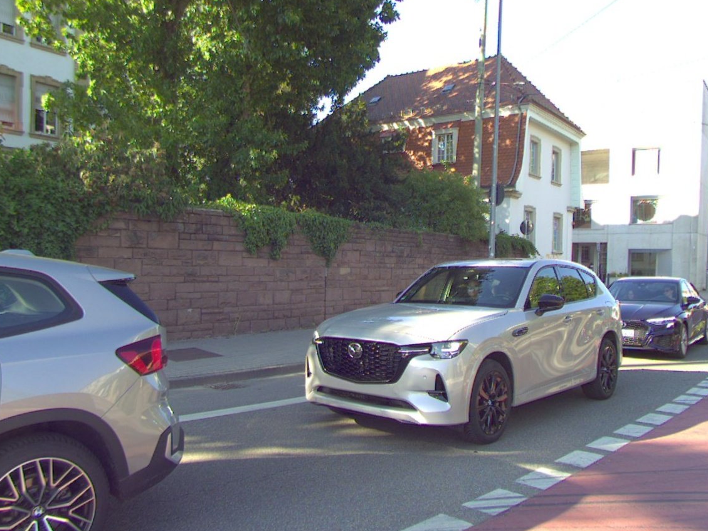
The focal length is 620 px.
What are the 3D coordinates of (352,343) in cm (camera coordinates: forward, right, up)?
(570, -2, -69)

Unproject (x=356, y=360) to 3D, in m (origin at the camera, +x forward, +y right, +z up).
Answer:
(5.68, 0.02, -0.83)

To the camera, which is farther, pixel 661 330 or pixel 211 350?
pixel 661 330

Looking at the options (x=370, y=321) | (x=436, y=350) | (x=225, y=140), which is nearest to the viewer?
(x=436, y=350)

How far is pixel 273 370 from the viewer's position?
369 inches

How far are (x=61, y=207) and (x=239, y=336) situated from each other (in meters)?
3.95

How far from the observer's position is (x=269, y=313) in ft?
42.9

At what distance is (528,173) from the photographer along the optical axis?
2763 centimetres

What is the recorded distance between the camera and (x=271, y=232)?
42.3 ft

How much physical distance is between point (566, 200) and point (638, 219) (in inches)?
627

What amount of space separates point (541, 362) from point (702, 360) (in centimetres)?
606

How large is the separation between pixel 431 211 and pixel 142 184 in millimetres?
11914

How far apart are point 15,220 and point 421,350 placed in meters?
6.83

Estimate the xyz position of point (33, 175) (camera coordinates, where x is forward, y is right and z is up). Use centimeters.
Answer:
(929, -493, 133)

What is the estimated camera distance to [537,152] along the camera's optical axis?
94.5 ft

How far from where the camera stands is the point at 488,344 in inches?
217

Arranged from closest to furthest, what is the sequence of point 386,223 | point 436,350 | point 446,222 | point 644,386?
point 436,350, point 644,386, point 386,223, point 446,222

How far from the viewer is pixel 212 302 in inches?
468

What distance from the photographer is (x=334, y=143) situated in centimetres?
1977

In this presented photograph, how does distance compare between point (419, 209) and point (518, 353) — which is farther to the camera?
point (419, 209)

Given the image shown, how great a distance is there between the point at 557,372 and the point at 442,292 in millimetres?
1429

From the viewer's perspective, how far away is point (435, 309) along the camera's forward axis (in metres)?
5.97
